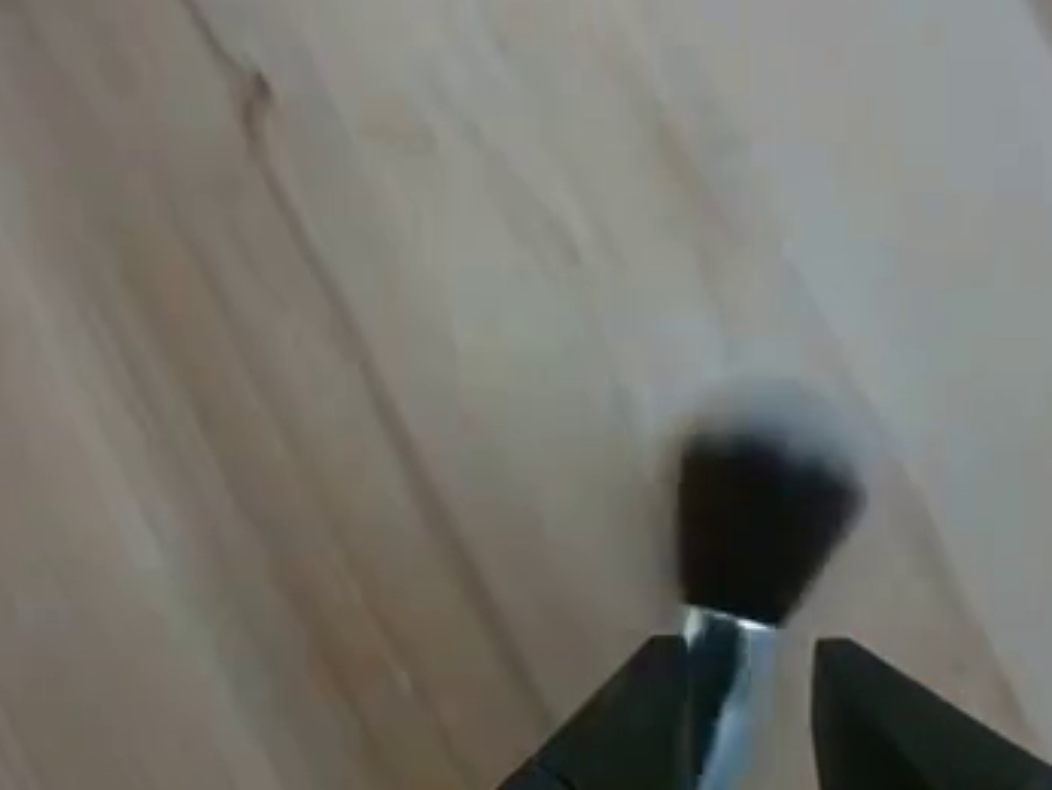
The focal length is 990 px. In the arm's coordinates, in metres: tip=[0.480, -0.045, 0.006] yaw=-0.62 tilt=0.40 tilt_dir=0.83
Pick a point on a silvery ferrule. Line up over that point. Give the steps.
Silvery ferrule: pixel (719, 669)
Where the gripper would land: (735, 652)
Error right in the image ≈ -0.002 m
Error up in the image ≈ -0.002 m
Image right, in the arm's axes = (cos(yaw), sin(yaw)) = (cos(-0.62), sin(-0.62)) = (0.814, -0.581)
Image up, in the arm's axes = (-sin(yaw), cos(yaw)) = (0.581, 0.814)
Move = error right × image right + error up × image up = -0.002 × (0.814, -0.581) + (-0.002) × (0.581, 0.814) = (-0.003, 0.000) m
Goal = tip + move = (0.480, -0.045) + (-0.003, 0.000) = (0.477, -0.045) m
Length of the move = √((-0.003)² + 0.000²) = 0.003 m
Lined up before the move (within 0.02 m)? 0.003 < 0.02, so yes
